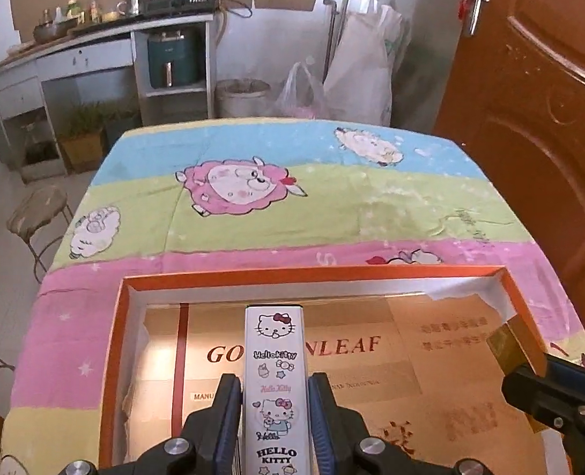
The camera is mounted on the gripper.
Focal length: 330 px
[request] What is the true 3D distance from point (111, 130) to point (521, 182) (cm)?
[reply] 170
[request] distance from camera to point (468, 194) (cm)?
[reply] 39
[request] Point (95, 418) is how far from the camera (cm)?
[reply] 15
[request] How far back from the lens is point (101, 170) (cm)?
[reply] 36
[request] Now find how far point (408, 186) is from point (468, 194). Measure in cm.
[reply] 10
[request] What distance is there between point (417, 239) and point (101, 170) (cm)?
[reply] 37
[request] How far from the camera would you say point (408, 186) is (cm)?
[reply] 37
